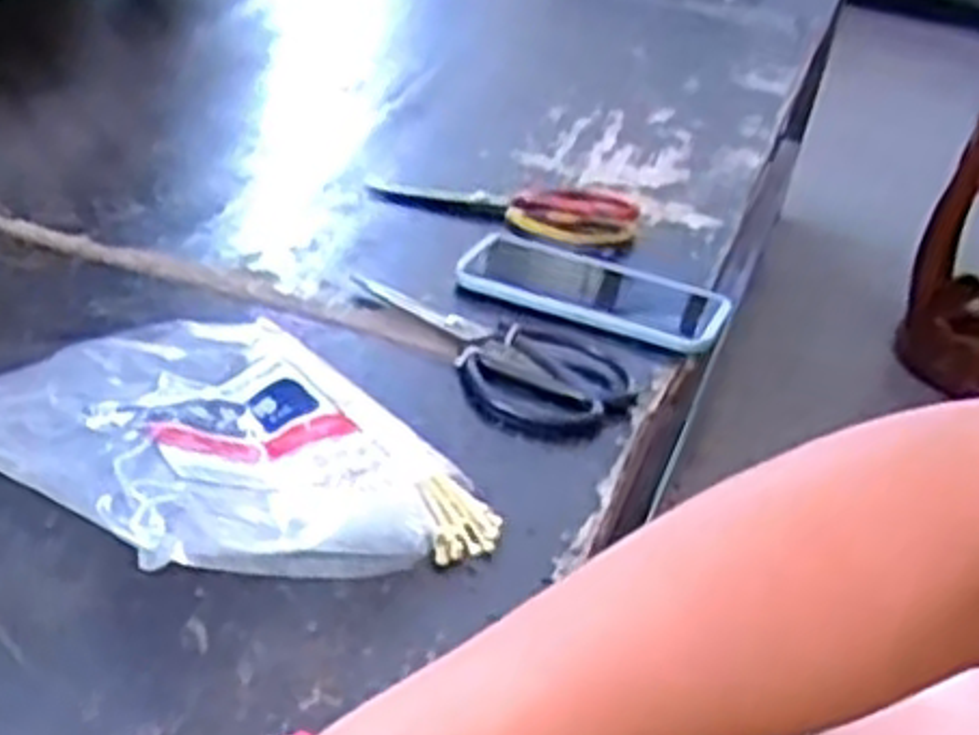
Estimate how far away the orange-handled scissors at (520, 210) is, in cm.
95.4
